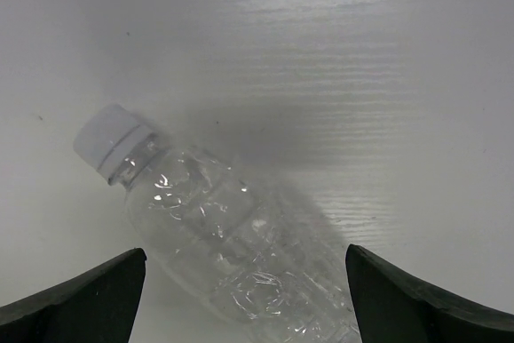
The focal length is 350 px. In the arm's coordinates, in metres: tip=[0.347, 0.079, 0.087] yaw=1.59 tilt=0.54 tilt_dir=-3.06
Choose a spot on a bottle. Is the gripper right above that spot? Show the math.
Bottle: pixel (280, 304)
Going straight down, the gripper lands at: (252, 207)
Error right in the picture ≈ 0.015 m
Error up in the picture ≈ -0.040 m
Picture right, in the arm's axes = (cos(yaw), sin(yaw)) = (cos(1.59), sin(1.59)) = (-0.019, 1.000)
Picture up, in the arm's axes = (-sin(yaw), cos(yaw)) = (-1.000, -0.019)
Move = error right · picture right + error up · picture up = 0.015 · (-0.019, 1.000) + (-0.040) · (-1.000, -0.019) = (0.040, 0.016) m
New position = tip + move = (0.347, 0.079) + (0.040, 0.016) = (0.387, 0.095) m
Distance to move = √(0.040² + 0.016²) = 0.043 m
Lined up (within 0.02 m)? 0.043 ≥ 0.02, so no
